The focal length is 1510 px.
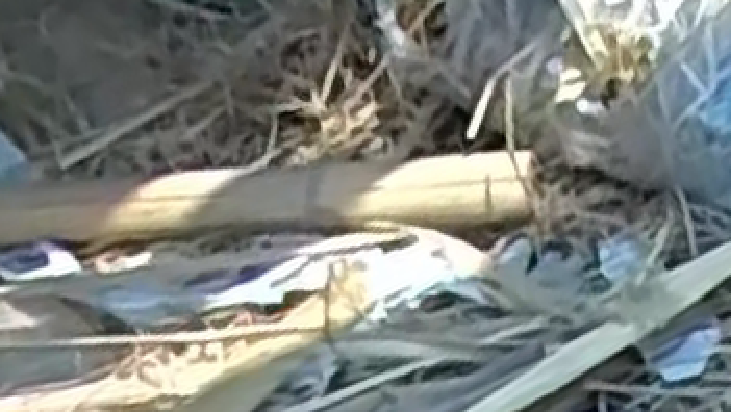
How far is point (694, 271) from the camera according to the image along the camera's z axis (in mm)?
818

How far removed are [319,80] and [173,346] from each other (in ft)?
0.713

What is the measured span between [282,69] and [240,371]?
273 millimetres

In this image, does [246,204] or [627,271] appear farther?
[246,204]

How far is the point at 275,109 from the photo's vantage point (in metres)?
1.050

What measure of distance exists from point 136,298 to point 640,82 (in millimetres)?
336

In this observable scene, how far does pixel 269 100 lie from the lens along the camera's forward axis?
1.061 meters

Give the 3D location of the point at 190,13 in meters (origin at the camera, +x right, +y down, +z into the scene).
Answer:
(-0.141, -0.156, 1.234)

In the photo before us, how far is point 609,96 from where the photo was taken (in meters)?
0.898

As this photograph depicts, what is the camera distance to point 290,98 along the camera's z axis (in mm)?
1046

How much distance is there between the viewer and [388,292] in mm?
914

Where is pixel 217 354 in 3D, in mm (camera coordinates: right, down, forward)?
(-86, 87, 895)

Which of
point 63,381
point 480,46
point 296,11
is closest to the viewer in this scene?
point 63,381

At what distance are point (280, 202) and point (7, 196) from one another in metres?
0.196

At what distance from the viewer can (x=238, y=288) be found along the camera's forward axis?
37.19 inches

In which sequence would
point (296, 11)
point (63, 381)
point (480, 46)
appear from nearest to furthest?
point (63, 381) < point (480, 46) < point (296, 11)

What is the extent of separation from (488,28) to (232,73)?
24.1cm

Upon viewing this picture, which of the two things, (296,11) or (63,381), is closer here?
(63,381)

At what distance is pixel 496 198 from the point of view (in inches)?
36.82

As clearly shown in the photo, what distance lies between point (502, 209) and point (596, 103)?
3.72 inches

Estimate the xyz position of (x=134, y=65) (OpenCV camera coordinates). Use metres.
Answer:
(-0.178, -0.109, 1.183)

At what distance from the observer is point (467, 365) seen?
0.844 m
